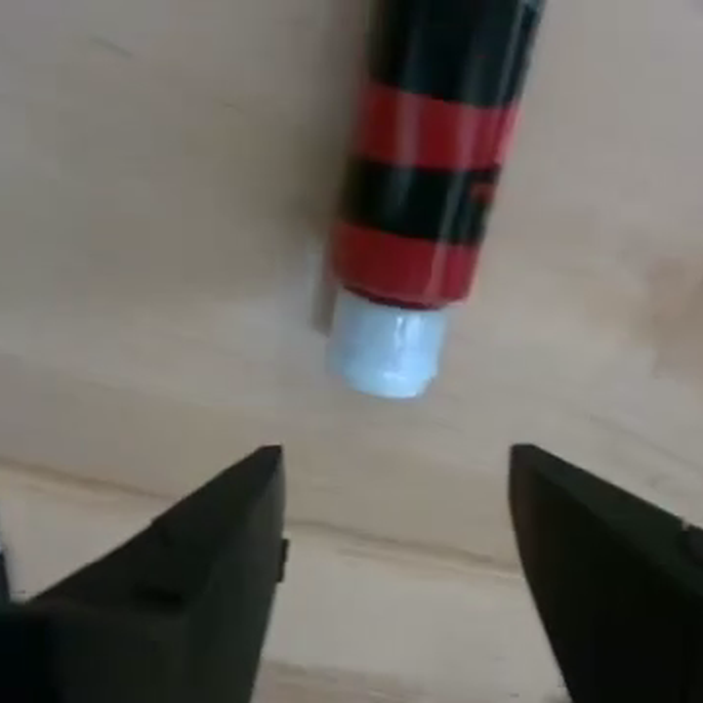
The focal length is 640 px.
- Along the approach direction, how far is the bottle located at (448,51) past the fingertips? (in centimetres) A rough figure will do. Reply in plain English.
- For the fingertips to be even with the bottle located at (448,51), the arm must advance 4 cm.
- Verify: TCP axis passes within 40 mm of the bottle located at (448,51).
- Nope.
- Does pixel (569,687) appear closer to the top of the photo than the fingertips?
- Nope.
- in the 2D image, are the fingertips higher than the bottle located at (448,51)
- Nope.
